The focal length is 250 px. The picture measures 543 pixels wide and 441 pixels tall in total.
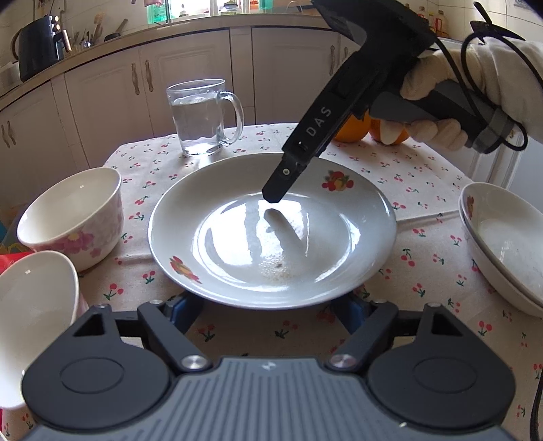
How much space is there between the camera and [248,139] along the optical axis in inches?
14.42

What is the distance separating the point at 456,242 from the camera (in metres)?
0.196

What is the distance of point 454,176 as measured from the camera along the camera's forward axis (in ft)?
0.983

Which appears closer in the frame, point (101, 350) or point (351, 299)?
point (101, 350)

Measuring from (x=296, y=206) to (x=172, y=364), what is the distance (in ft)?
0.570

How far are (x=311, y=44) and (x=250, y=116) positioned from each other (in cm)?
42.6

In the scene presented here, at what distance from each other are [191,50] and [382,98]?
3.185ft

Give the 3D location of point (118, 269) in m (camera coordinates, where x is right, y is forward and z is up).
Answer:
(-0.121, 0.176, -0.033)

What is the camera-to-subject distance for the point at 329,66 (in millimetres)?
926

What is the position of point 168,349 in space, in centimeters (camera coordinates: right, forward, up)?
(-3.0, 6.4, -3.6)

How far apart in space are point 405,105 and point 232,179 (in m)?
0.155

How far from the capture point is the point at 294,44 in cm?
84.3

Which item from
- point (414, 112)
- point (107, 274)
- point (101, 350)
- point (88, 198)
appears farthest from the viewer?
point (88, 198)

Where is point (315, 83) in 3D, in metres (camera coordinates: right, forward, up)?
(0.204, 0.976, 0.638)

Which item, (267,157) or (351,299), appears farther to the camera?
(267,157)

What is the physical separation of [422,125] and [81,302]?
236 mm

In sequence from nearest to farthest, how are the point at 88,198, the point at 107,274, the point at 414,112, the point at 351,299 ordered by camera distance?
the point at 351,299
the point at 414,112
the point at 107,274
the point at 88,198

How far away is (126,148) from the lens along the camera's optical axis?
0.378 m

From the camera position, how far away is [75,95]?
2.436 ft

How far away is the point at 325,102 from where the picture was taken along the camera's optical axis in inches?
5.14

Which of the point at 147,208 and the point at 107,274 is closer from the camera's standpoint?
the point at 107,274

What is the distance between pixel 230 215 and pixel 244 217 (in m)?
0.011

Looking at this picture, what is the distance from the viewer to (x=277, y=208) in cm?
21.4
